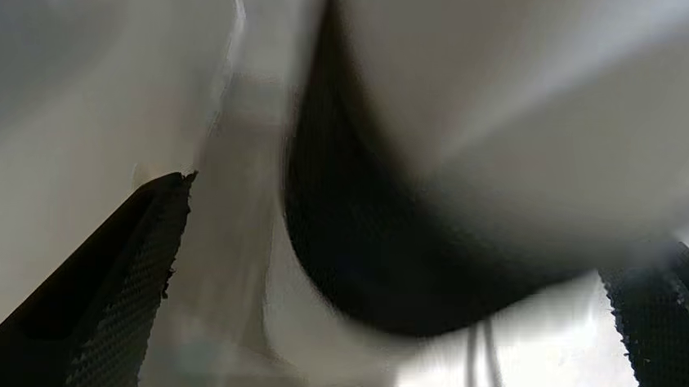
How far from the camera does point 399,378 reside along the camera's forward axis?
0.236 metres

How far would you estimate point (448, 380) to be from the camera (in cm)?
23.8

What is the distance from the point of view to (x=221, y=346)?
0.227 metres

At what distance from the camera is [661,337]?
0.287 ft

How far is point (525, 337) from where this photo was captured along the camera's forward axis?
0.837 feet

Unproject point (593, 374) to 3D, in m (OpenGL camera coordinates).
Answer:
(0.120, -0.088, -0.253)

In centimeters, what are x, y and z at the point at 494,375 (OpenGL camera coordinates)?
(7.0, -8.5, -24.3)

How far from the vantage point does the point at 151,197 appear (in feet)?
0.342

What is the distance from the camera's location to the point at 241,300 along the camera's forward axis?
0.786ft

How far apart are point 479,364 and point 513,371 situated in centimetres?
1.7

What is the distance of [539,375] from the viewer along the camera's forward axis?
0.812 ft

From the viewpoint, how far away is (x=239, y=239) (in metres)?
0.259

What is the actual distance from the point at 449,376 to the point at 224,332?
4.08 inches

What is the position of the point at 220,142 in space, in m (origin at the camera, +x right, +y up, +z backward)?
(-0.065, 0.027, -0.284)
